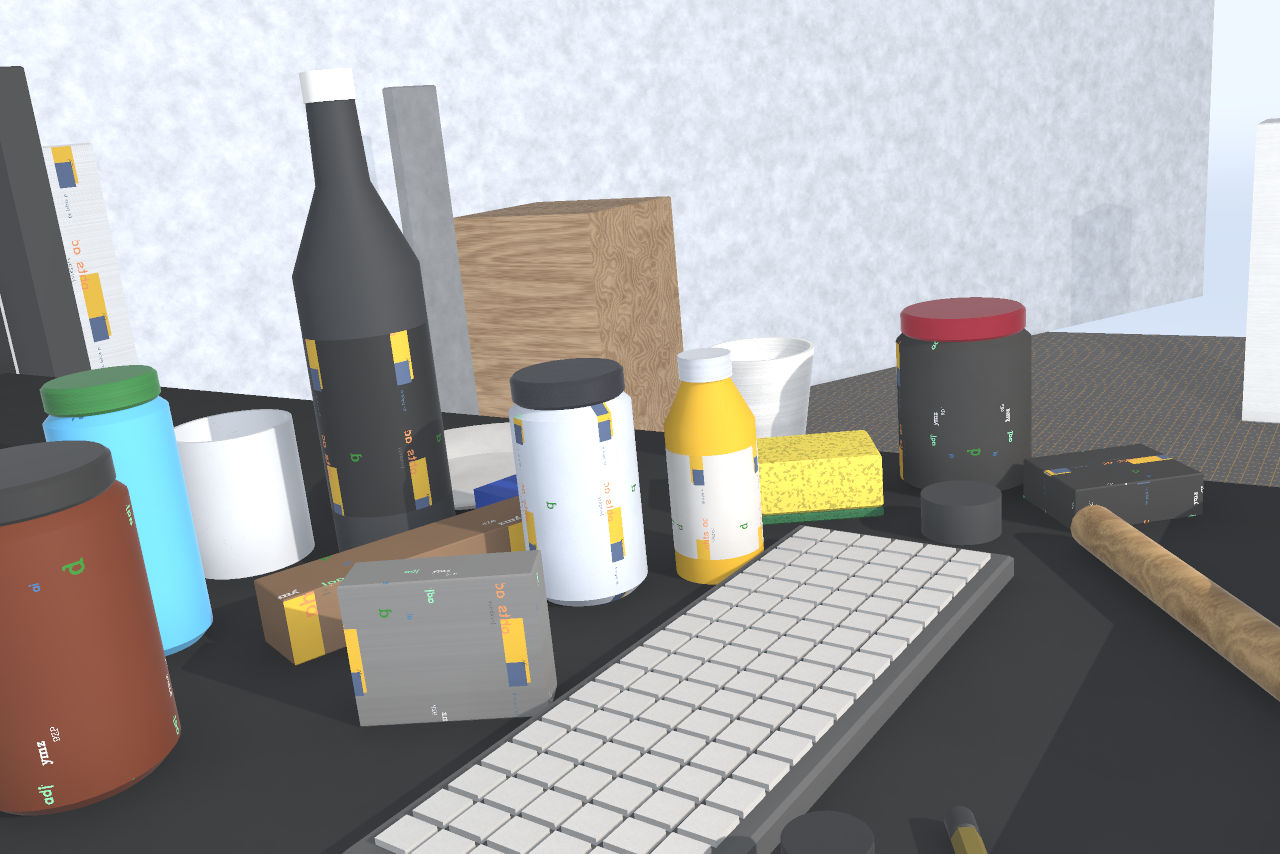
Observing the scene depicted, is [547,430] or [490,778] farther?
[547,430]

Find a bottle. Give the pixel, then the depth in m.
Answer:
[365,337], 0.668 m

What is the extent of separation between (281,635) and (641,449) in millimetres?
383

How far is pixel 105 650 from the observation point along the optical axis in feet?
1.57

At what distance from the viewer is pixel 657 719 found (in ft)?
1.58

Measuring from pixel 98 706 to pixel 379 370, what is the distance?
257mm

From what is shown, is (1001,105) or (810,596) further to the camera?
(1001,105)

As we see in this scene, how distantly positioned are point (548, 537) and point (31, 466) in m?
0.26

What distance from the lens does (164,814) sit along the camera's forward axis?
1.563ft

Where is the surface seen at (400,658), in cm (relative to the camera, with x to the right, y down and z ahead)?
(-10.9, 10.5, 52.1)

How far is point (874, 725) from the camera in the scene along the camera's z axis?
481 millimetres

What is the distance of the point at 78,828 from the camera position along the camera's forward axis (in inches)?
18.59

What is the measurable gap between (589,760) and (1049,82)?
477.9 centimetres

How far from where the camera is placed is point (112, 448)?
0.59 metres

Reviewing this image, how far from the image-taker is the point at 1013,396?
2.386 ft

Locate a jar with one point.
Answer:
[964,392]

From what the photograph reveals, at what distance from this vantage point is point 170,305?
326.8 centimetres

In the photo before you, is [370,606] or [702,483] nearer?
[370,606]

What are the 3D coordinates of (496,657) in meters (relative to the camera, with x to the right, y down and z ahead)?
(-0.065, 0.104, 0.518)
